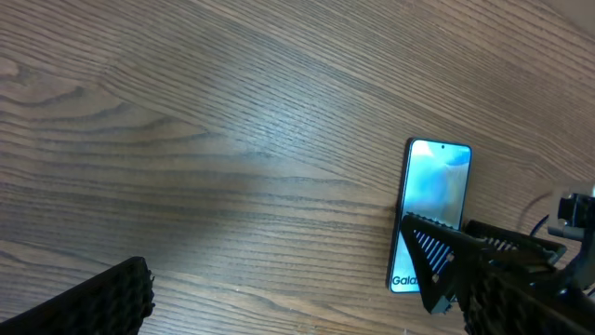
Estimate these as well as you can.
> Would the gripper have to move left or right to meet the phone?
a) right b) left
a)
> How much more must the gripper move forward for its fingers to be level with the phone?
a) 203 millimetres b) 141 millimetres c) 293 millimetres d) 97 millimetres
a)
